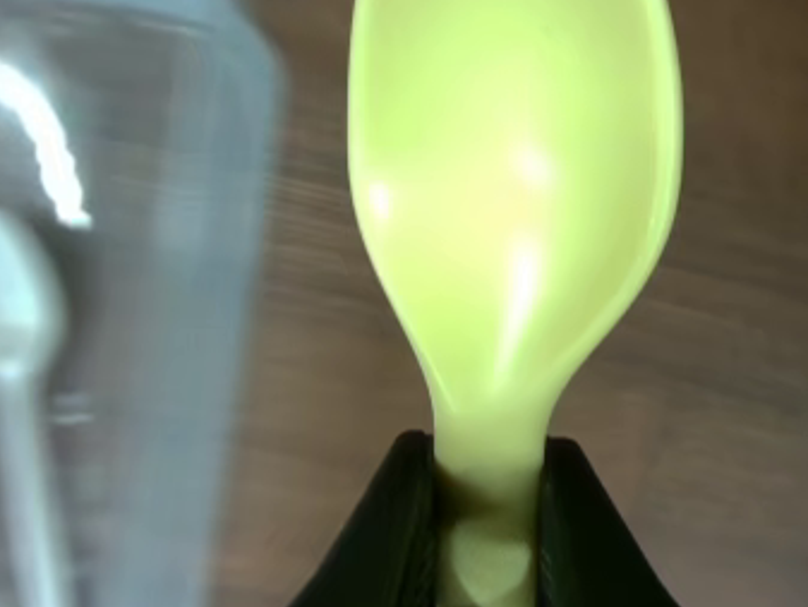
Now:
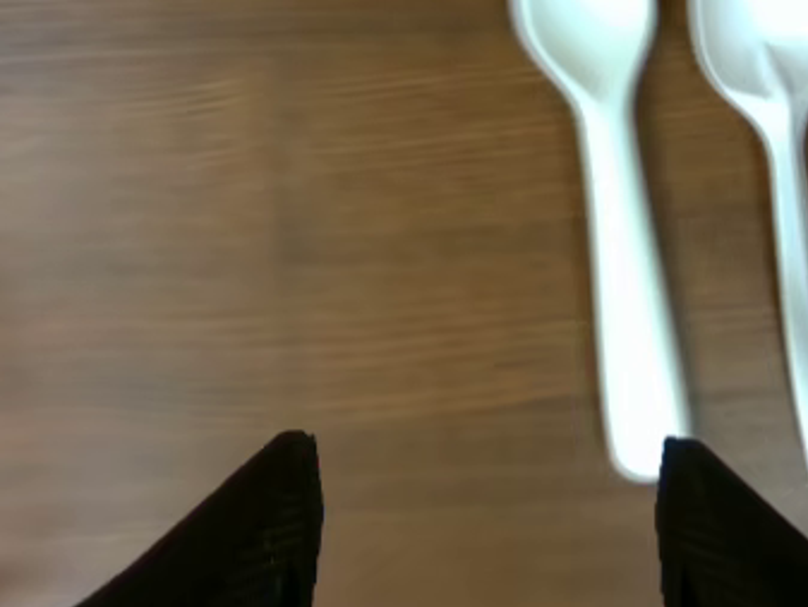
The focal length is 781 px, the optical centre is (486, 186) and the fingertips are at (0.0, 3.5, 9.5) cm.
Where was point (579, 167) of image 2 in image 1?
out of view
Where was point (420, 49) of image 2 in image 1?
[765, 415]
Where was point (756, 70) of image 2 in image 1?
out of view
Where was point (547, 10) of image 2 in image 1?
out of view
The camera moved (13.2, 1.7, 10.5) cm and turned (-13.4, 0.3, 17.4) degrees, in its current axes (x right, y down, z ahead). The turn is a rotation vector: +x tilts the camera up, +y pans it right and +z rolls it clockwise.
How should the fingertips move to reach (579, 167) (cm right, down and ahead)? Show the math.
In image 1: out of view, so can't triangulate
Depth: about 20.5 cm
Right of the camera = (x - centre x) * depth / focal length = (579 - 486) * 20.5 / 781 = 2.4 cm
Down from the camera = (y - centre y) * depth / focal length = (167 - 186) * 20.5 / 781 = -0.5 cm
From the fingertips = (right, down, depth) - fingertips = (2.4, -0.5, 20.5) - (0.0, 3.5, 9.5) = (2.4, -4.0, 11.0) cm
Would the fingertips close on that exact spot? no
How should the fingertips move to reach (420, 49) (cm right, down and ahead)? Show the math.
In image 1: (765, 415)
Lens distortion: small
Corrected for the turn = (765, 415) rotated by (13.4, -0.3, -17.4) degrees = (780, 139)
Parallax in x = 780 - 420 = 360 px
Pixels from centre = 780 - 486 = 294 px
Depth = (focal length * move right - pixels from centre * move ahead) / parallax = (781 * 13.2 - 294 * 10.5) / 360 = (10309.2 - 3087) / 360 = 7222.2 / 360 = 20.1 cm
Right of the camera = (x - centre x) * depth / focal length = (420 - 486) * 20.1 / 781 = -1.7 cm
Down from the camera = (y - centre y) * depth / focal length = (49 - 186) * 20.1 / 781 = -3.5 cm
From the fingertips = (right, down, depth) - fingertips = (-1.7, -3.5, 20.1) - (0.0, 3.5, 9.5) = (-1.7, -7.0, 10.6) cm
Would the fingertips close on that exact spot? no
